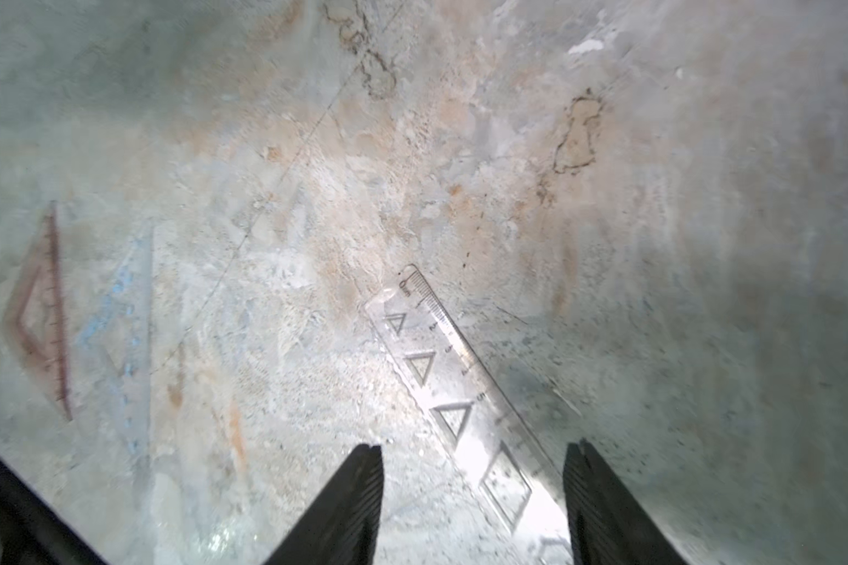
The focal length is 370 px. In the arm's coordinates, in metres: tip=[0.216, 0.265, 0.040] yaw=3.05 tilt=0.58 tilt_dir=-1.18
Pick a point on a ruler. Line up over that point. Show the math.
Ruler: pixel (495, 450)
Where the gripper would land: (501, 407)
Error right in the image ≈ -0.003 m
Error up in the image ≈ -0.014 m
Image right, in the arm's axes = (cos(yaw), sin(yaw)) = (cos(3.05), sin(3.05)) = (-0.996, 0.091)
Image up, in the arm's axes = (-sin(yaw), cos(yaw)) = (-0.091, -0.996)
Move = error right * image right + error up * image up = -0.003 * (-0.996, 0.091) + (-0.014) * (-0.091, -0.996) = (0.004, 0.014) m
Goal = tip + move = (0.216, 0.265) + (0.004, 0.014) = (0.220, 0.279) m
Distance to move = sqrt(0.004^2 + 0.014^2) = 0.015 m
Lined up already (within 0.02 m)? 0.015 < 0.02, so yes
